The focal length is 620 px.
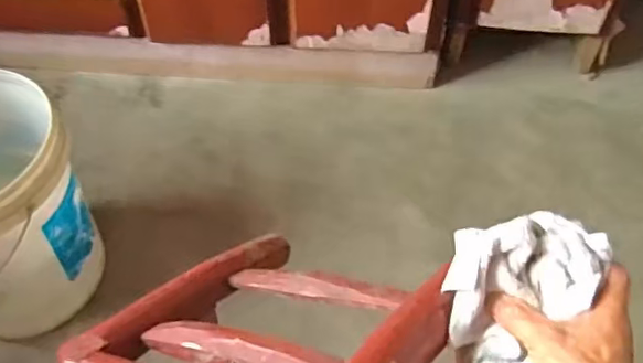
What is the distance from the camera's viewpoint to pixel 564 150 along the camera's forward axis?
44.47 inches

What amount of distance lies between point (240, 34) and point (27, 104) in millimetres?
420

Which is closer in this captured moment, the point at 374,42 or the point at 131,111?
the point at 374,42

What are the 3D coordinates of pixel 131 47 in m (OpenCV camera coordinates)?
(-0.395, -0.277, 1.241)

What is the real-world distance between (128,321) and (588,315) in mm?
376

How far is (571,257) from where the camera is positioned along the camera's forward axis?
19.43 inches

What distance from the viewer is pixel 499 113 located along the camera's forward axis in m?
1.239

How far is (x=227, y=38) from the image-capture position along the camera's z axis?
1.212 metres

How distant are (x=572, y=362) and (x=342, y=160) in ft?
2.515

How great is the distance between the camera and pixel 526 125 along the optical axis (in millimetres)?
1197

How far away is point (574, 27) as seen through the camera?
1.175 m

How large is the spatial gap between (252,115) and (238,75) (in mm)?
89

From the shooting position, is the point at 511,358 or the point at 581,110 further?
the point at 581,110

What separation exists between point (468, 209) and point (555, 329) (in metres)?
0.645

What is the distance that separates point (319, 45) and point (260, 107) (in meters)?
0.192

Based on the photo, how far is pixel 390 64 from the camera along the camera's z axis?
1232 millimetres

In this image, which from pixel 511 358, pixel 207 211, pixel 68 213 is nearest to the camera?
pixel 511 358

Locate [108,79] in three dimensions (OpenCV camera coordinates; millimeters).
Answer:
(-452, -215, 1266)

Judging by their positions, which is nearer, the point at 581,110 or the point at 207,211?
the point at 207,211

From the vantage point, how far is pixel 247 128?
1309 mm

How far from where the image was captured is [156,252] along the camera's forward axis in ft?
3.462

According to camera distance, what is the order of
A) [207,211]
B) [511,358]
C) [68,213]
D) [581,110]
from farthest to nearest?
[581,110] → [207,211] → [68,213] → [511,358]

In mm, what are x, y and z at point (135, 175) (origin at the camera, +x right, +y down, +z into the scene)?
(-345, -11, 1117)
